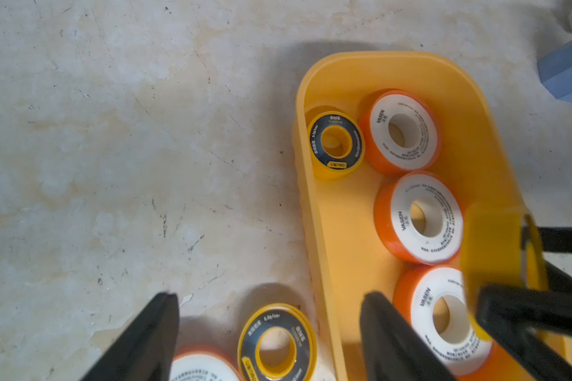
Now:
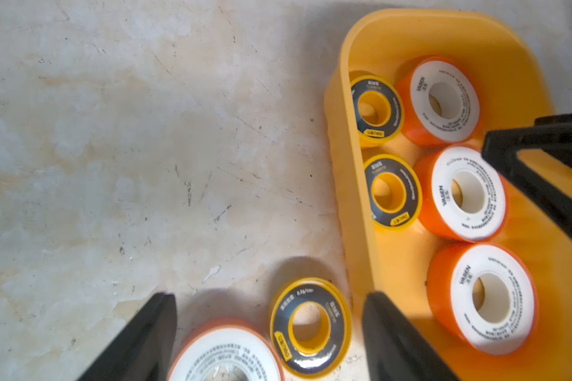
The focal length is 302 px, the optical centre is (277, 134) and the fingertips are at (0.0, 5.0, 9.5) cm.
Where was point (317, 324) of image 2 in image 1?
[284, 349]
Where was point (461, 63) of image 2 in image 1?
[419, 95]
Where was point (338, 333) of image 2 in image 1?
[303, 358]
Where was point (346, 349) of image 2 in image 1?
[311, 373]
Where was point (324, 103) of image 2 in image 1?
[291, 136]
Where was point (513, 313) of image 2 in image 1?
[473, 334]
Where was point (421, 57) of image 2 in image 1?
[380, 91]
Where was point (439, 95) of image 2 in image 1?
[401, 124]
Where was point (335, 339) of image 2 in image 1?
[300, 364]
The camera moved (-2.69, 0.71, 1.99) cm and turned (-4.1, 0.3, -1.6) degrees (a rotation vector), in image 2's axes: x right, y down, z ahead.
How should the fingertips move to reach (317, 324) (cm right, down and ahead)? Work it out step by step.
Same point in image 1: (284, 349)
Lens distortion: small
Corrected for the turn = (284, 349) rotated by (4.1, -0.3, 1.6) degrees = (277, 318)
Parallax in x = 277 - 317 = -40 px
Pixels from centre = 277 - 277 = 0 px
Depth = (focal length * move right - pixels from centre * move ahead) / parallax = (302 * (-2.69) - 0 * 1.99) / (-40) = (-812.38 - 0) / (-40) = -812.38 / (-40) = 20.3 cm
Right of the camera ≈ 2.7 cm
Down from the camera ≈ 11.9 cm
Offset = (right, down, depth) - fingertips = (2.7, 11.9, 20.3) - (0.0, 5.0, 9.5) = (2.7, 6.9, 10.8) cm
Is that point where the fingertips would close? no
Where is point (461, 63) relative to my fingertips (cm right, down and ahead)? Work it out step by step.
Same point in image 1: (419, 95)
Lens distortion: small
Corrected for the turn = (419, 95) rotated by (4.1, -0.3, 1.6) degrees = (420, 77)
Parallax in x = 420 - 461 = -41 px
Pixels from centre = 420 - 277 = 143 px
Depth = (focal length * move right - pixels from centre * move ahead) / parallax = (302 * (-2.69) - 143 * 1.99) / (-41) = (-812.38 - 284.57) / (-41) = -1096.95 / (-41) = 26.8 cm
Right of the camera ≈ 16.4 cm
Down from the camera ≈ -6.0 cm
Offset = (right, down, depth) - fingertips = (16.4, -6.0, 26.8) - (0.0, 5.0, 9.5) = (16.4, -11.0, 17.3) cm
Is that point where the fingertips would close? no
